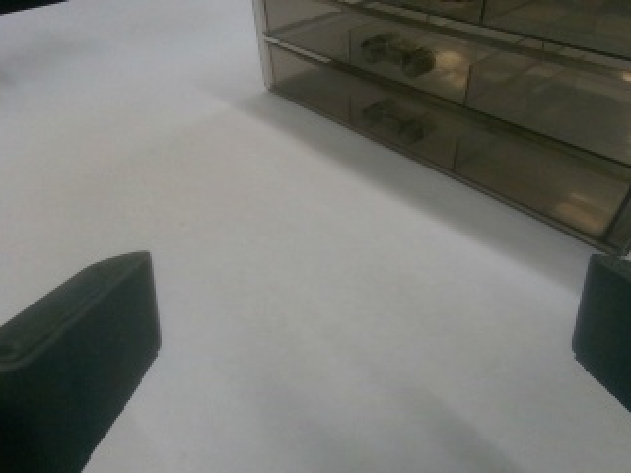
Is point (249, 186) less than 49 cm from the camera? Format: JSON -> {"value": true}
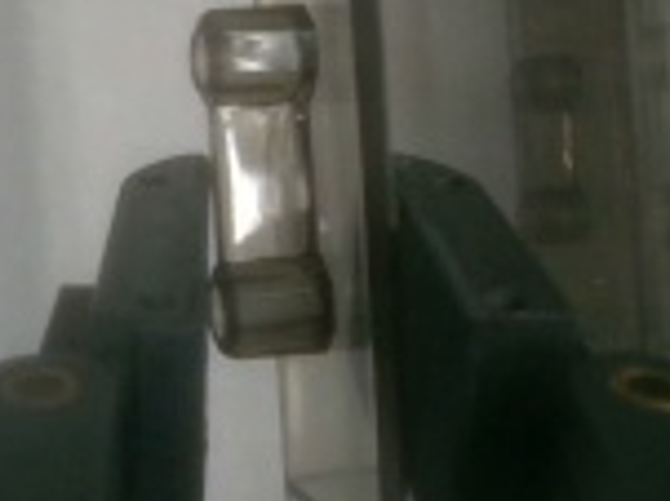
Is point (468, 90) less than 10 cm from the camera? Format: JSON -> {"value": false}
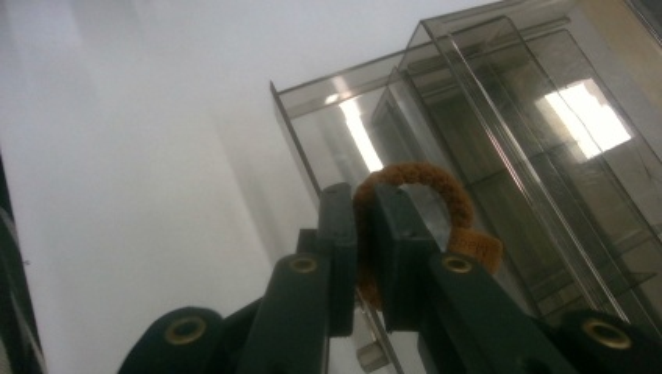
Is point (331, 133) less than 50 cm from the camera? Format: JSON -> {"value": true}
